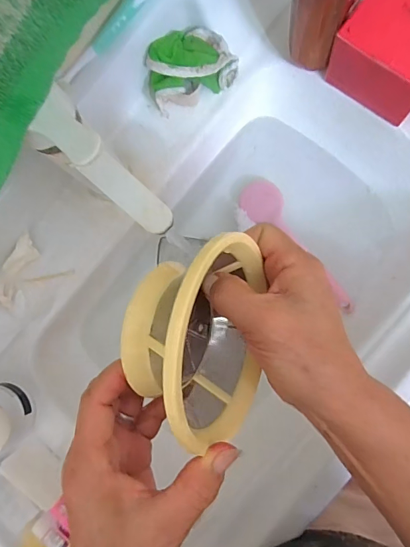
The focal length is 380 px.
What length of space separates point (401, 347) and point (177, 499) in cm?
29.2

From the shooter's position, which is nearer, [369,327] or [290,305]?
[290,305]

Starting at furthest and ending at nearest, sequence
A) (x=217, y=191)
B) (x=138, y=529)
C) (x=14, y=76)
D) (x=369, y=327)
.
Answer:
(x=217, y=191) → (x=369, y=327) → (x=14, y=76) → (x=138, y=529)

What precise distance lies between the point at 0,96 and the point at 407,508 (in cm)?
35.2

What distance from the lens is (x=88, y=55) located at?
0.379 meters

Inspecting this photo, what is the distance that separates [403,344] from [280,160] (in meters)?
0.279

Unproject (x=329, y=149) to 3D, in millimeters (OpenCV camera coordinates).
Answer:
(158, -158, 488)

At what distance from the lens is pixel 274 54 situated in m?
0.451

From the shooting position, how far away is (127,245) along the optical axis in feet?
1.542

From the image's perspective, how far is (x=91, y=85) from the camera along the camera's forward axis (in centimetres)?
39.9

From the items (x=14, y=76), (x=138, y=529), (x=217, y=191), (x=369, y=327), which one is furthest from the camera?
(x=217, y=191)

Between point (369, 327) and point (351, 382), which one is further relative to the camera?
point (369, 327)

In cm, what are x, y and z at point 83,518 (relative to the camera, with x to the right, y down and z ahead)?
(-6.4, 12.8, 20.2)

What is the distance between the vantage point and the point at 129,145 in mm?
451

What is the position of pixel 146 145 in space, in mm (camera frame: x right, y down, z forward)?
(-69, -151, 451)

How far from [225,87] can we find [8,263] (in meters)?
0.325

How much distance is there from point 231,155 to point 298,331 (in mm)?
374

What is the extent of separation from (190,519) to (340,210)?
422mm

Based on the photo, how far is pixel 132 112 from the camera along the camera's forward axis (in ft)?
1.500

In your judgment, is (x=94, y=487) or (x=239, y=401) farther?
(x=239, y=401)

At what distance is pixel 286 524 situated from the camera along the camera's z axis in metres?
0.388

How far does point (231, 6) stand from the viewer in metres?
0.425

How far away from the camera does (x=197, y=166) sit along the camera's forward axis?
487 millimetres
